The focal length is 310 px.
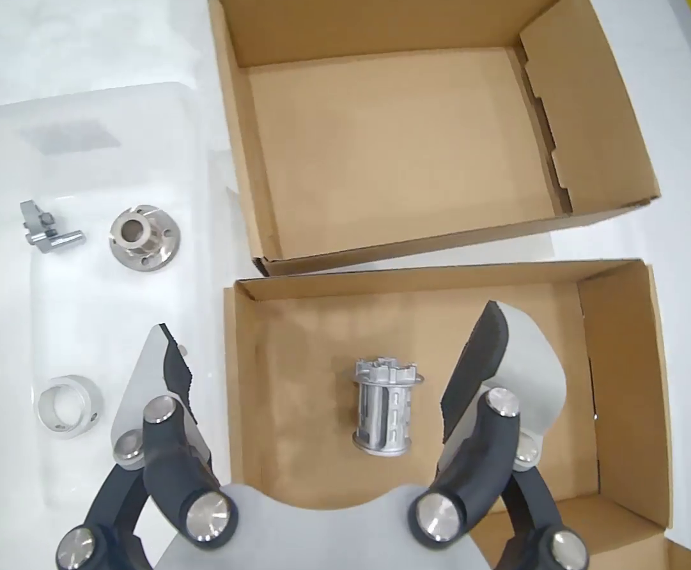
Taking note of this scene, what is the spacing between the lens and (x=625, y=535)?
0.21 meters

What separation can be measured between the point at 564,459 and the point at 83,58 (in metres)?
0.60

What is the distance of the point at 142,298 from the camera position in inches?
9.84

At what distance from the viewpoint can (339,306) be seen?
0.867 feet

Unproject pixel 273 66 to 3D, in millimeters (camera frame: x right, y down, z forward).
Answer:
(-71, -209, 290)

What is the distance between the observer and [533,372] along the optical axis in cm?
8.2

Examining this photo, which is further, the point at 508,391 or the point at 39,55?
the point at 39,55

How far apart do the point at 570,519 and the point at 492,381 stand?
0.28 m

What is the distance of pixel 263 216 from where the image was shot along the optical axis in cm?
22.1

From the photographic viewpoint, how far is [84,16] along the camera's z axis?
0.28 m

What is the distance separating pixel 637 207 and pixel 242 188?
0.30 metres

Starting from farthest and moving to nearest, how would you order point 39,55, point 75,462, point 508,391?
point 39,55
point 75,462
point 508,391

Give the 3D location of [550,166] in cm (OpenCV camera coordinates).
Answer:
(20.3, -11.7, 30.6)

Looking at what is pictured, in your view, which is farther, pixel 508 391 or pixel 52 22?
pixel 52 22

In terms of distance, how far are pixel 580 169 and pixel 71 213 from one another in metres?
0.45

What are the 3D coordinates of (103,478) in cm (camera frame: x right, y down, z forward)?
(-19.4, 15.6, 22.5)

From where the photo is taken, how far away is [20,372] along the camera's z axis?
229 millimetres

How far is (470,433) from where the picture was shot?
0.07 meters

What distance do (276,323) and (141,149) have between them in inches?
7.99

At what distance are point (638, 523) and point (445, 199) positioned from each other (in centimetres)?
30.7

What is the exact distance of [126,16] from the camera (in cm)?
29.1

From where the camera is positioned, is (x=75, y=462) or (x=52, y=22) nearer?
(x=75, y=462)

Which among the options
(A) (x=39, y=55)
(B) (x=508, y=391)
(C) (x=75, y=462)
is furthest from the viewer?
(A) (x=39, y=55)
